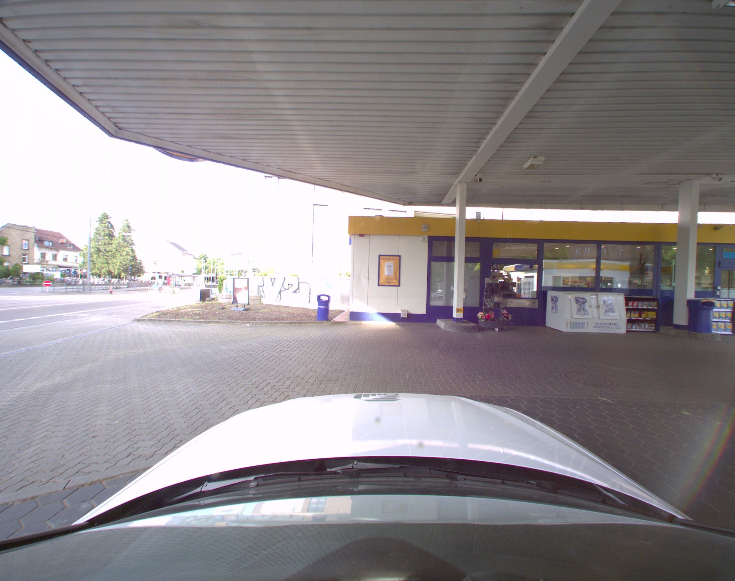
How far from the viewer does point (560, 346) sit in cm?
656

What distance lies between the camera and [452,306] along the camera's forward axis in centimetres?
926

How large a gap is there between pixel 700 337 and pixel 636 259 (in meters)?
7.71

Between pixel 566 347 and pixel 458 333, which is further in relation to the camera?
pixel 458 333

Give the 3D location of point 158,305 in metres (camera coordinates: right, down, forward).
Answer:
(-15.41, 1.16, 19.80)

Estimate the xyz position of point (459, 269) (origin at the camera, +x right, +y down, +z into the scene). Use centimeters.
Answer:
(265, -59, 838)

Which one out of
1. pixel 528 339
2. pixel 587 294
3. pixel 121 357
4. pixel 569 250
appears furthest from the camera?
pixel 569 250

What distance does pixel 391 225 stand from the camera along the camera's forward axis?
364 inches

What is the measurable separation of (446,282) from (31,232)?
310 feet

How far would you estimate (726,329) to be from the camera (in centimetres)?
854

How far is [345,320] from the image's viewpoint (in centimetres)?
946

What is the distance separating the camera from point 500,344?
261 inches

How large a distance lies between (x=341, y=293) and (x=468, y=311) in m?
6.97

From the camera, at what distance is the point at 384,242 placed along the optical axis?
30.7 ft

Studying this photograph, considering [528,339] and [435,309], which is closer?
[528,339]

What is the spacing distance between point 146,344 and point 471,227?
9.98m

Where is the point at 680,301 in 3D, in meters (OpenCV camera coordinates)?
(9.35, 0.37, 8.35)

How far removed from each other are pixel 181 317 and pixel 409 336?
9.34m

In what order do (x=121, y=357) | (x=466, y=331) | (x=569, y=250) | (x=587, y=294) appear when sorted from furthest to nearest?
(x=569, y=250), (x=587, y=294), (x=466, y=331), (x=121, y=357)

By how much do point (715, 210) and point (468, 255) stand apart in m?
10.0

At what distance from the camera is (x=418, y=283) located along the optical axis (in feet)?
30.6

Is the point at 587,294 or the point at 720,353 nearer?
the point at 720,353

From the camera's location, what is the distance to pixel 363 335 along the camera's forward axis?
7525mm
